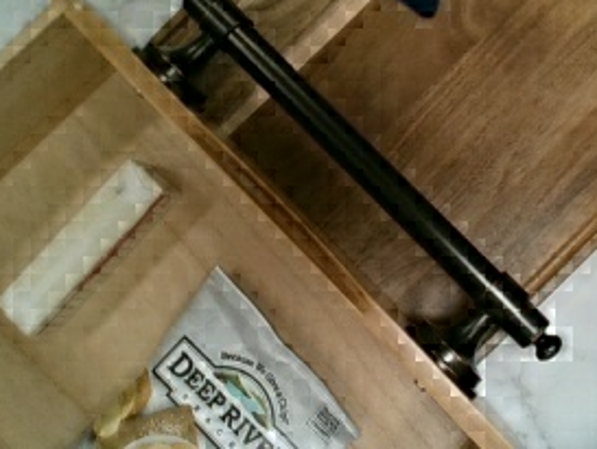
The pale flat stick seen at x=79, y=246 measures 1.1 in across.
The actual distance between the dark cutting board seen at x=582, y=110 and the chip bag seen at x=243, y=388 is close to 10.7 in.
Taking its longest dimension, the pale flat stick seen at x=79, y=246 measures about 4.5 in.
Comparing how far the dark cutting board seen at x=582, y=110 and the chip bag seen at x=243, y=388 are from the camera, the nearer is the chip bag.
Relative to the camera, the pale flat stick seen at x=79, y=246 sits at a depth of 15.5 in.
